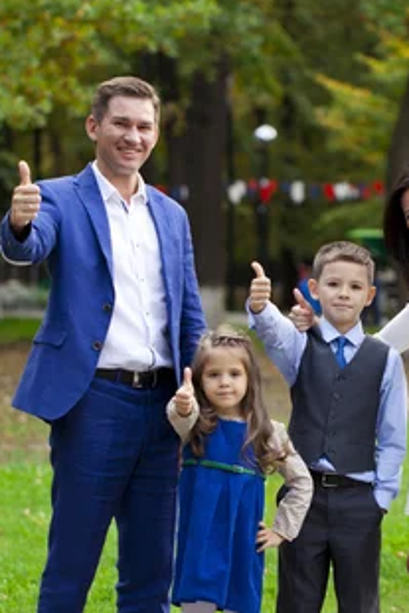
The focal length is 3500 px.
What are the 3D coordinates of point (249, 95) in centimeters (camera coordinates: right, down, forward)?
(99, -457, 7600)

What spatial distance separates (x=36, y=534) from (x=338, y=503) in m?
9.36

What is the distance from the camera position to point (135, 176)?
11.9 m

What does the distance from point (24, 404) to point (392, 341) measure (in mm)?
1461

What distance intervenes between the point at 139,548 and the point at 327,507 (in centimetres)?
65

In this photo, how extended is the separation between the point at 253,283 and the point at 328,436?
653 mm

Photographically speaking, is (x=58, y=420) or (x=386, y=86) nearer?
(x=58, y=420)

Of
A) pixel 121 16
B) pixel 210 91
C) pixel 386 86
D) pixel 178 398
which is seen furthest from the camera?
pixel 386 86

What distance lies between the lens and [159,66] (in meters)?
65.4

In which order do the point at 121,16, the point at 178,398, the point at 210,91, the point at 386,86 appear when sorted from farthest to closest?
the point at 386,86
the point at 210,91
the point at 121,16
the point at 178,398

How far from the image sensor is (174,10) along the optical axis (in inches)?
1601

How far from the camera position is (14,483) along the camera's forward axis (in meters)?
25.0

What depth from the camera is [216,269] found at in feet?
178

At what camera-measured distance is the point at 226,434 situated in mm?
11293

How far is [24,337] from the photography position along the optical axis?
205 ft

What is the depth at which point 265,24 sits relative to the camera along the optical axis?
5451 centimetres

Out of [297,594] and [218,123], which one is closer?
[297,594]

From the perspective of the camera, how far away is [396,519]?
74.3 feet

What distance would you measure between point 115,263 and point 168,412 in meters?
0.69

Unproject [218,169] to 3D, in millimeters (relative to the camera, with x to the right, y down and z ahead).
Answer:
(212, -2108, 53767)

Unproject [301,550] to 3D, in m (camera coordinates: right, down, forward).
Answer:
(0.32, 0.81, 11.70)

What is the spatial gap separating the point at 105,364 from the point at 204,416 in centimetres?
42
